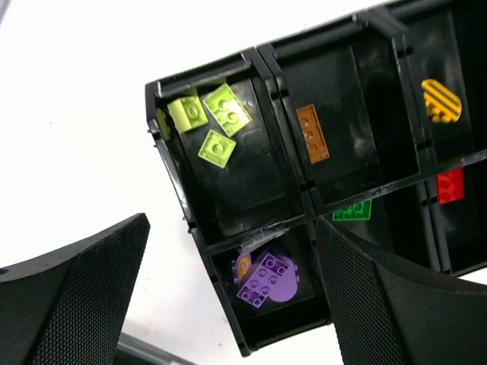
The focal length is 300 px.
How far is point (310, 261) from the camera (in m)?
0.364
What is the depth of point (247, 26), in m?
0.324
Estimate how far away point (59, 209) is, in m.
0.357
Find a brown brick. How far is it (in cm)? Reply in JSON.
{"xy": [313, 133], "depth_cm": 34.2}
